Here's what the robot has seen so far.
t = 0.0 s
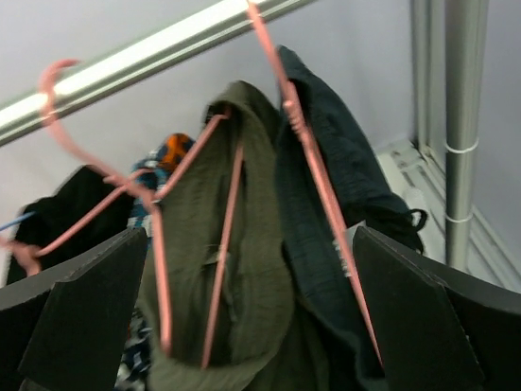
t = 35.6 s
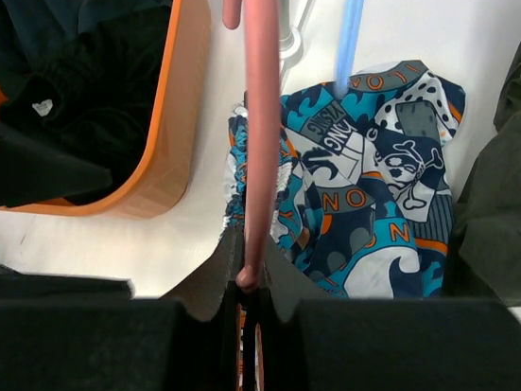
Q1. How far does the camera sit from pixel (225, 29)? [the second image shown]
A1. roughly 54.1 cm

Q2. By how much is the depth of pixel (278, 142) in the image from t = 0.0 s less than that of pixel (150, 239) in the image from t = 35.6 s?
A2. 15.2 cm

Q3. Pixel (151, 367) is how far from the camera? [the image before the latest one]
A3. roughly 23.3 cm

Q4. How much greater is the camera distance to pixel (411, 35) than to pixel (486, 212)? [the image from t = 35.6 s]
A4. roughly 15.8 cm

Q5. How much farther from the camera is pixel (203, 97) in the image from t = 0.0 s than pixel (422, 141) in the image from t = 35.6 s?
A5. 14.4 cm

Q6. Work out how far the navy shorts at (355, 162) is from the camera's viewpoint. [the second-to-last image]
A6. roughly 36.7 cm

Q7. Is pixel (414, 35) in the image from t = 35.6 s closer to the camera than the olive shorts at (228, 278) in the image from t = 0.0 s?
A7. no

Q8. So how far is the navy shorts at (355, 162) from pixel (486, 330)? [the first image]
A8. roughly 31.1 cm

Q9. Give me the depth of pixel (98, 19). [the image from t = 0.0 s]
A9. roughly 44.6 cm

